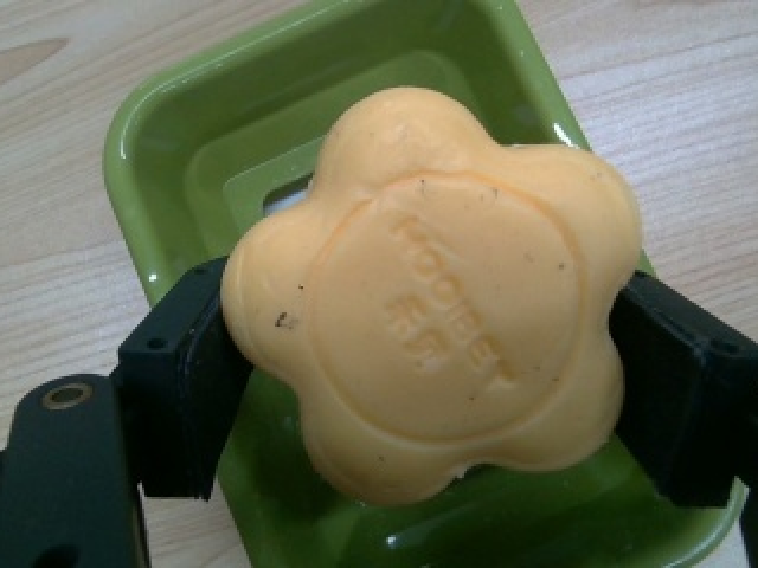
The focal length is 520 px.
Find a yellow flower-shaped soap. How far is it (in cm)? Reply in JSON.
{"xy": [420, 289], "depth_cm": 5.9}
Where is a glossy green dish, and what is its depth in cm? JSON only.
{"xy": [221, 124], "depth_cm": 12.2}
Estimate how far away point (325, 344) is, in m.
0.061
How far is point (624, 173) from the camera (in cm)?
13.4
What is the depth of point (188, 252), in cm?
11.7
